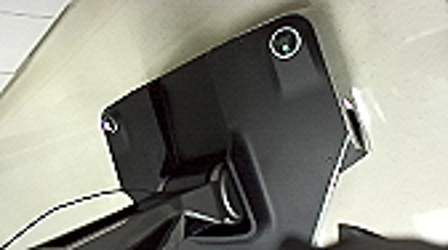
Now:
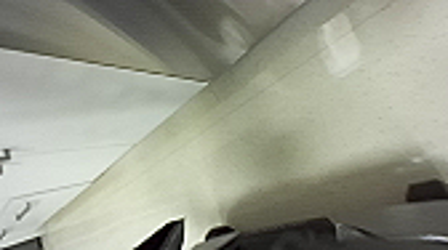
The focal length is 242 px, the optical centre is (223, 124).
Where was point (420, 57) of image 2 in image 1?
out of view
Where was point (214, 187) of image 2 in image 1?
[142, 57]
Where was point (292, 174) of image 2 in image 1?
[210, 33]
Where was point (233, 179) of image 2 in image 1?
[159, 46]
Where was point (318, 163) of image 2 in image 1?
[232, 19]
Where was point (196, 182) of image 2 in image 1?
[124, 55]
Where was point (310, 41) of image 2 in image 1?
out of view
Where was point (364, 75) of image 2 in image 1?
out of view
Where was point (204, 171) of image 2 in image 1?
[131, 43]
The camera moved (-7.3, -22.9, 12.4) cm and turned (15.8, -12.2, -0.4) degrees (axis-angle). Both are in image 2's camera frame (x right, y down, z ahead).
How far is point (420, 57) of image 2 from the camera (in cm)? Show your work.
In image 1: out of view, so can't triangulate
Estimated depth ~ 55.9 cm
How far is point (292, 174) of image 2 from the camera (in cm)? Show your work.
In image 1: (210, 33)
Lens distortion: small
Without the rotation = (210, 33) rotated by (-15.8, 12.2, 0.4) degrees = (262, 103)
Disparity in y = 103 - 174 = -71 px
Pixels from centre = 103 - 124 = -21 px
Depth = (focal length * move down - pixels from centre * move ahead) / disparity = (242 * (-22.9) - (-21) * 12.4) / (-71) = (-5541.8 - (-260.4)) / (-71) = -5281.4 / (-71) = 74.4 cm
